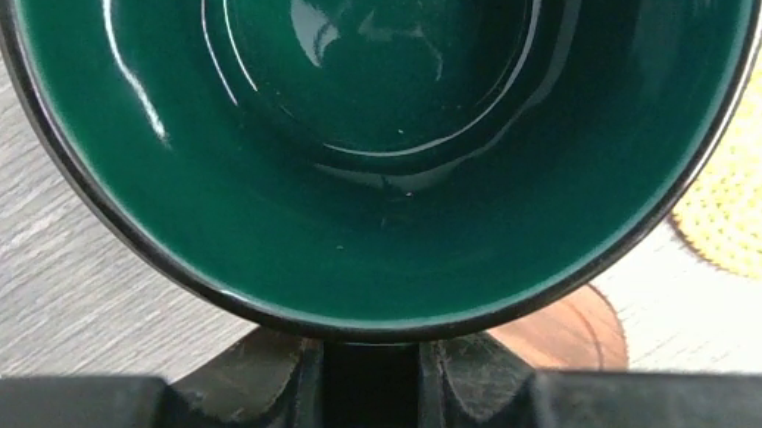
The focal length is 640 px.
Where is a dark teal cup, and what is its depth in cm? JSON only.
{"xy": [380, 55], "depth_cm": 15.1}
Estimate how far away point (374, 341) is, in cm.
8.8
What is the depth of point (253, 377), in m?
0.081
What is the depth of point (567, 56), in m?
0.128
